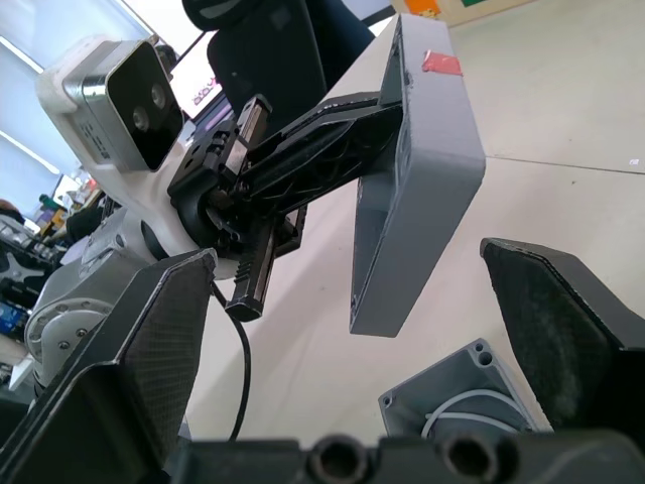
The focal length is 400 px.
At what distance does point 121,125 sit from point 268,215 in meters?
0.065

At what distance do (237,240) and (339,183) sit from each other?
53mm

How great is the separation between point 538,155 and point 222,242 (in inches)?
10.41

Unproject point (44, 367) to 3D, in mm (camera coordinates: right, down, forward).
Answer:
(-144, 67, 201)

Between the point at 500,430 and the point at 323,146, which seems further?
the point at 500,430

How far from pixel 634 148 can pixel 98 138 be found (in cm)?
31.1

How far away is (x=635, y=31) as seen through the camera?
31.9cm

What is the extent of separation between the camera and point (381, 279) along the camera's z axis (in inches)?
4.38

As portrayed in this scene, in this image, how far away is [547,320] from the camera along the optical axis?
7.4 cm

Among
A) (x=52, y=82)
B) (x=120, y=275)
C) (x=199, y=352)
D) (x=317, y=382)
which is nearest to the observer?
(x=199, y=352)

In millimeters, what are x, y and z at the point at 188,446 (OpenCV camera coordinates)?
(-17, 26, 48)

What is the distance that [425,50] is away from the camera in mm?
108

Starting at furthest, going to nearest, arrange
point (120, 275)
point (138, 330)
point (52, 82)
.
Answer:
point (120, 275)
point (52, 82)
point (138, 330)

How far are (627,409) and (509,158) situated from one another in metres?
0.306

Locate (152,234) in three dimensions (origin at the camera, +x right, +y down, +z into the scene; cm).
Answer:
(-8.1, -0.2, 18.6)

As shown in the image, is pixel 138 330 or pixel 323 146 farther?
pixel 323 146

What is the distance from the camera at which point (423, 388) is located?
222mm

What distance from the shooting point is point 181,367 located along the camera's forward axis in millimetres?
79

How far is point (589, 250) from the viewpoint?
237mm

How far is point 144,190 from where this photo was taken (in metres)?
0.163

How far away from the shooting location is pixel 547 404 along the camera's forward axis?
0.247ft

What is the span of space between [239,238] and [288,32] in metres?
0.889

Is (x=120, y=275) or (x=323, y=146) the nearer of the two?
(x=323, y=146)
